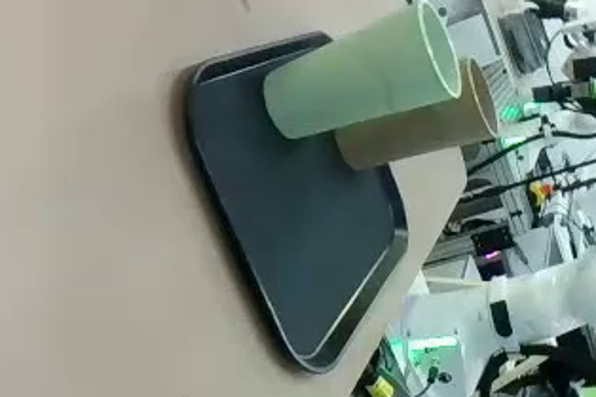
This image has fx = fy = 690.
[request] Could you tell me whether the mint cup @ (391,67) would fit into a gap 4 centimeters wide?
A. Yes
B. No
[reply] B.
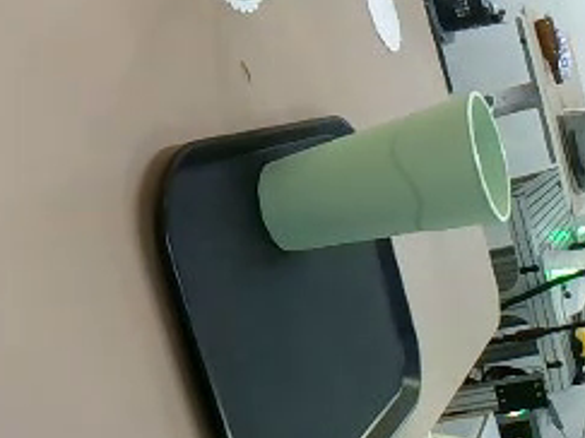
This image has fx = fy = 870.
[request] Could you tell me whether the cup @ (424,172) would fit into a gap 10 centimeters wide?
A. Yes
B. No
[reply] A.
